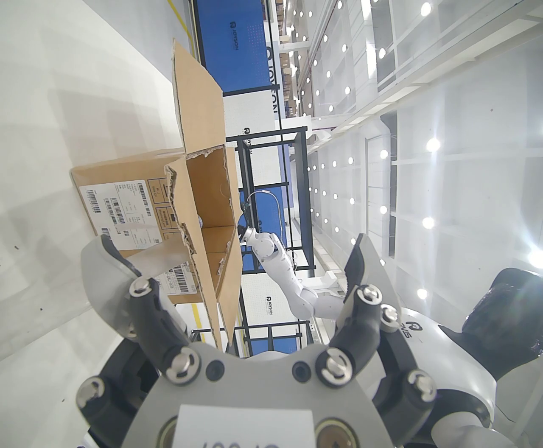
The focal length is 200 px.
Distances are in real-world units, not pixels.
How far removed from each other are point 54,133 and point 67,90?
2.80 inches

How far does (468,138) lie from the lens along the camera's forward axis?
3.264m

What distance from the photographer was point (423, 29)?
3.252 meters

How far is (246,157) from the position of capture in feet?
4.182

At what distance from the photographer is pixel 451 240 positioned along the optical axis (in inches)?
146.03

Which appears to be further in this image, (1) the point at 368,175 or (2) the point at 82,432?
(1) the point at 368,175

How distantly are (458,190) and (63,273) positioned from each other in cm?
513.4

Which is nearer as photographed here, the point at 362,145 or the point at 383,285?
the point at 383,285

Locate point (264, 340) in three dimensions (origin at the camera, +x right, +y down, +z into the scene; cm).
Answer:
(8.8, 215.0, 383.1)

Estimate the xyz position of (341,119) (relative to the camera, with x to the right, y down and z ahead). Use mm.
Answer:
(2222, -2912, 5378)

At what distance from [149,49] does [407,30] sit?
15.489 feet

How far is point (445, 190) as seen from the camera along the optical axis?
3.713 m

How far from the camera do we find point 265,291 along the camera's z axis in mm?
3632

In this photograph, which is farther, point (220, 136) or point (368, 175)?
point (368, 175)

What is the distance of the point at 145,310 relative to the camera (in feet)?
0.244

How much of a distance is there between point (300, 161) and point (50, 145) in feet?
3.554

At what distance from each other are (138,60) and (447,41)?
5045 mm

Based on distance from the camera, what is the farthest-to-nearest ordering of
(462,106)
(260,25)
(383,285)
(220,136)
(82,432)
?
(462,106), (260,25), (220,136), (82,432), (383,285)

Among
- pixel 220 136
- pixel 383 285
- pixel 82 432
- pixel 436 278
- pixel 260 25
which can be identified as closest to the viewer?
pixel 383 285

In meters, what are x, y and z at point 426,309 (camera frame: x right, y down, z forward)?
(3.631, 1.770, 4.226)

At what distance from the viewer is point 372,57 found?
13.766 ft

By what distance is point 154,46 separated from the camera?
1730 millimetres

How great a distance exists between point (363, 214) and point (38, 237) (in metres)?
6.304
